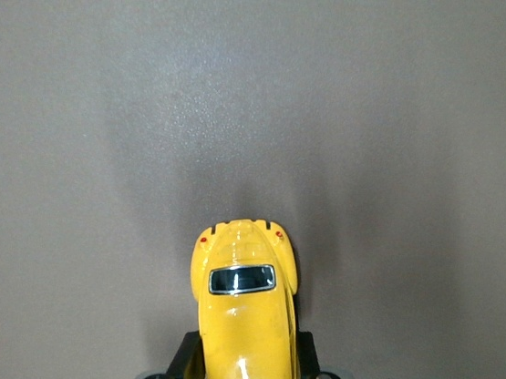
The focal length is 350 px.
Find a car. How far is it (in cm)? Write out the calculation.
Position in the image: (243, 271)
Endpoints: (200, 329), (296, 327)
Size in the image = sqrt((296 - 200)**2 + (329 - 327)**2) = 96 px
Physical size ~ 3.9 cm
Distance = focal length * physical size / size in the image = 350 * 3.9 / 96 = 14.2 cm
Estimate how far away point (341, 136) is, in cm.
16.4
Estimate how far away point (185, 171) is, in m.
0.165
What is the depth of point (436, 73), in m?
0.161
